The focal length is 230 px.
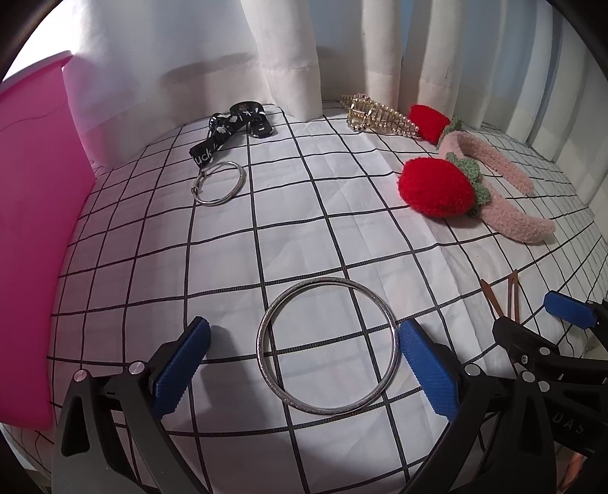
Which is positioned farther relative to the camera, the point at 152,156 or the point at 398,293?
the point at 152,156

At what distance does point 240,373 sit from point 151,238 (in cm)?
11.8

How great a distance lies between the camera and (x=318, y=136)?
21.7 cm

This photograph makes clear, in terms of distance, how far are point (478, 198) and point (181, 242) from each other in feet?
0.736

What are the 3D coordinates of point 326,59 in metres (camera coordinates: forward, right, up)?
(0.236, 0.032, 0.271)

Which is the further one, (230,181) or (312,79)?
(312,79)

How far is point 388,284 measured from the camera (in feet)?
0.410

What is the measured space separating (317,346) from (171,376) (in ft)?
0.224

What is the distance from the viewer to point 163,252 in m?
0.138

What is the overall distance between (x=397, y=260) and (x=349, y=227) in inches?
1.48

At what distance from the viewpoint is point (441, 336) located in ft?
0.347

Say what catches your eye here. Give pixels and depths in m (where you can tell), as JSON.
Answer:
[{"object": "checked cloth", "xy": [342, 236], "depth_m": 0.143}, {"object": "large bangle", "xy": [328, 347]}]

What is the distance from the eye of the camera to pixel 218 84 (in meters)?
0.237

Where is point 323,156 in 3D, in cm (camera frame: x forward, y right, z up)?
(19.4, 1.8, 8.7)

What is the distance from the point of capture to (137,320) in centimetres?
11.1

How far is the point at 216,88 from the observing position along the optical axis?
24.1 centimetres

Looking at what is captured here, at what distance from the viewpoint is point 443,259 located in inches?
5.18

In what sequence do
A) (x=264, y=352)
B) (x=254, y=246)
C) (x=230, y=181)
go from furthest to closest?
(x=230, y=181), (x=254, y=246), (x=264, y=352)
